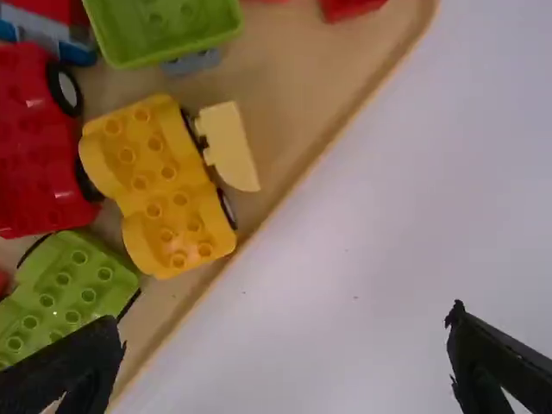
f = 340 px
Measure longest side of the pale yellow block.

4.6 centimetres

Could you tell me the width of the pale yellow block?

2.4 centimetres

Estimate the distance between the camera and the pale yellow block.

17.6 centimetres

